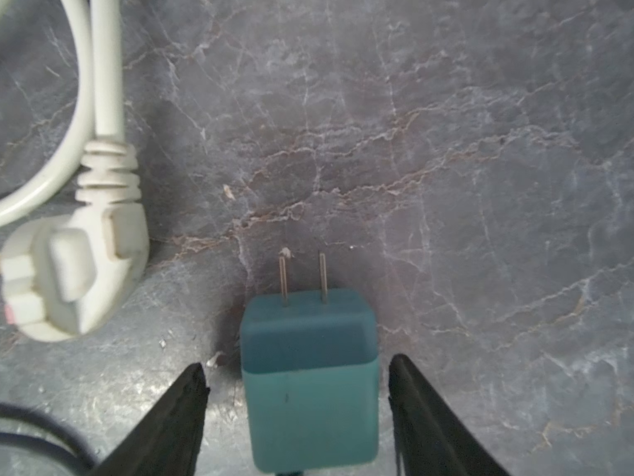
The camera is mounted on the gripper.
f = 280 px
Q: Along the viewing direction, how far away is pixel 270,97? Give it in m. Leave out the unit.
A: 0.099
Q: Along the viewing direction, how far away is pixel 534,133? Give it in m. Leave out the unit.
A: 0.115
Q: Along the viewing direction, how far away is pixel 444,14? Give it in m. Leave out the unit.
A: 0.105
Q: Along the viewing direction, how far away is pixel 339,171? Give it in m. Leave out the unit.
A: 0.106
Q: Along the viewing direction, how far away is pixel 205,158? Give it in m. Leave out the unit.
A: 0.098
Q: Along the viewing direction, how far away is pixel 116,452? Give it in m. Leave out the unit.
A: 0.059
